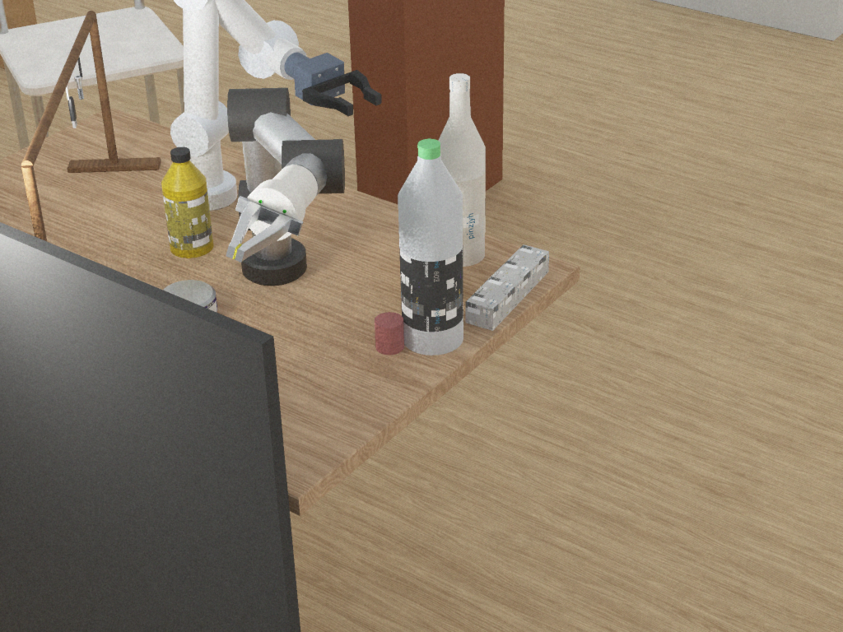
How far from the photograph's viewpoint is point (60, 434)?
199.0cm

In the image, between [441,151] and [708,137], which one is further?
[708,137]

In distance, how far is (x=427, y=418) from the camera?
3.209 meters

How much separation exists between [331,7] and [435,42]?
1740 millimetres

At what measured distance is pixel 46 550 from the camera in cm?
217.7

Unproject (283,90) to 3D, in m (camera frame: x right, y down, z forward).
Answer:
(-0.197, -0.322, 2.078)

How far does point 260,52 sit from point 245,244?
673 millimetres

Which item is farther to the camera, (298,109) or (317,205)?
(298,109)

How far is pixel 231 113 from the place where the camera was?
2062 millimetres

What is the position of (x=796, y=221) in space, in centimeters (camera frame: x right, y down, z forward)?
(100.8, -25.3, 390.6)

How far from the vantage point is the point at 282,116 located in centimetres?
206.0

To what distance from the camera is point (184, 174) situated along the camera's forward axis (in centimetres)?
223.6

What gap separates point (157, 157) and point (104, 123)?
0.112 m

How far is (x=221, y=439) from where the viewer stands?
175.8 cm

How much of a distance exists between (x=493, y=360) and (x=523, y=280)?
1240 mm

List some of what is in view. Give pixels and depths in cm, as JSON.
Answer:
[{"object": "cylinder", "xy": [389, 333], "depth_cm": 204.4}]

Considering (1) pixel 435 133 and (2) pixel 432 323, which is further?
(1) pixel 435 133

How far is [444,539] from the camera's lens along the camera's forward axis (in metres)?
2.877
